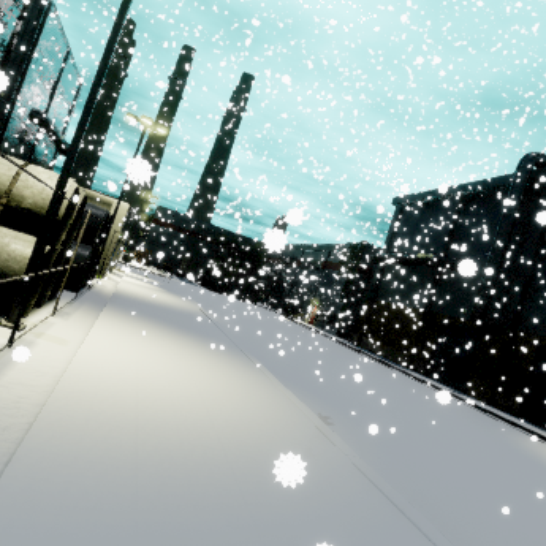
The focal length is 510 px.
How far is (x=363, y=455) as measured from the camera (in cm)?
1060

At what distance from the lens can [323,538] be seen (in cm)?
548

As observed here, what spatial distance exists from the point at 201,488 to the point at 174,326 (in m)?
13.8

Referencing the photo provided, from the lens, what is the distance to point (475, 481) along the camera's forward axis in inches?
450

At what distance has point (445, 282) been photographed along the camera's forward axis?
40.0 metres

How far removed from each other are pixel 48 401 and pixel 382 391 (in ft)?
58.1

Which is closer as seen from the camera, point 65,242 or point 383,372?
point 65,242

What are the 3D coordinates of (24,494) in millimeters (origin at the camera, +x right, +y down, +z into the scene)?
(-2162, 1944, 4517)

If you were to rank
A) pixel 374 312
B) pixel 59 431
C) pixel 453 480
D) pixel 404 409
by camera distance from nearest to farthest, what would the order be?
pixel 59 431
pixel 453 480
pixel 404 409
pixel 374 312

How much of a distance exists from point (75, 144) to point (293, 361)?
14283 millimetres

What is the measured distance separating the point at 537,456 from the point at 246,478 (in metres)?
16.0

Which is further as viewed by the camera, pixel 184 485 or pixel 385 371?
pixel 385 371

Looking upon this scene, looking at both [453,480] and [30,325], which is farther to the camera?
[30,325]

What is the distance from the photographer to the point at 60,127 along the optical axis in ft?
150

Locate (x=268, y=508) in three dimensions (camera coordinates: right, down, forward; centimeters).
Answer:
(-4, 271, 580)

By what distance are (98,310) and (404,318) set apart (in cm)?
3144

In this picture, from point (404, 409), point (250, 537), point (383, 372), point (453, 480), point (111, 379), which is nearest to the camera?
point (250, 537)

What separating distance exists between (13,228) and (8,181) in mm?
1169

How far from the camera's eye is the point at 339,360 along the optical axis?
3121 cm

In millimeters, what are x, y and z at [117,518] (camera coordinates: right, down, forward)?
(-1387, 2217, 4617)

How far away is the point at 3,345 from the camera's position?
9.73 meters

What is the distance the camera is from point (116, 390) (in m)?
8.62

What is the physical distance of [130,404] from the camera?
807 cm
